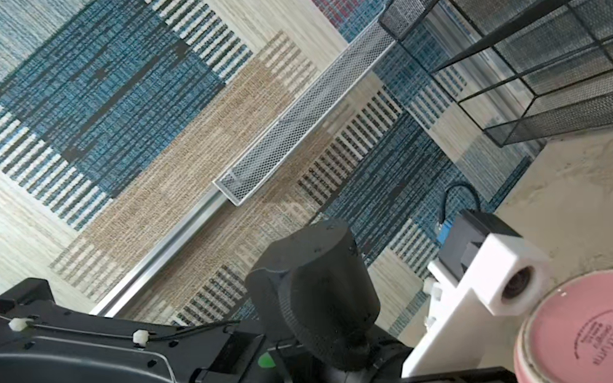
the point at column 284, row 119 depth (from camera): 740 mm
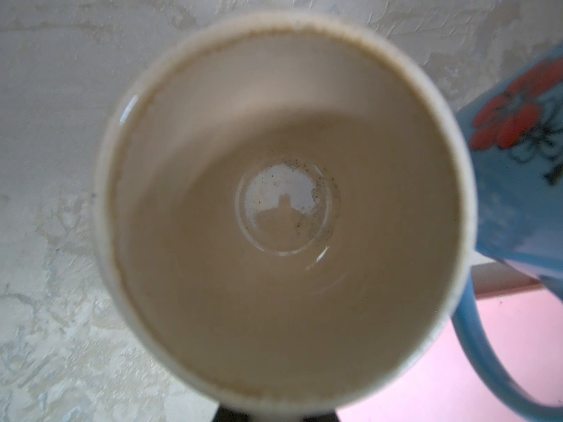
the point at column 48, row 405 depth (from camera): 137 mm
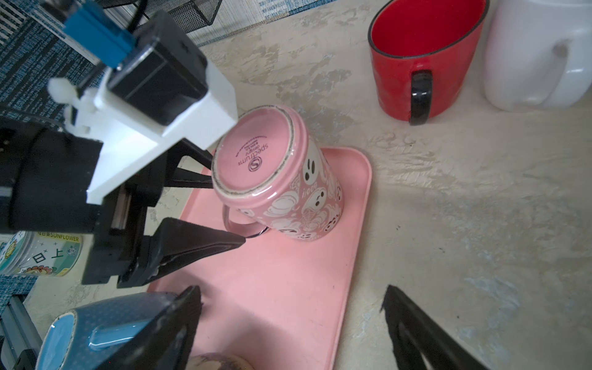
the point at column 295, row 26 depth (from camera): 422 mm
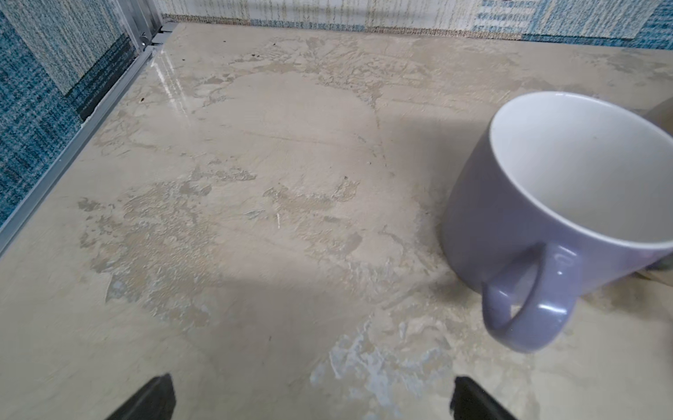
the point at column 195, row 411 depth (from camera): 152 mm
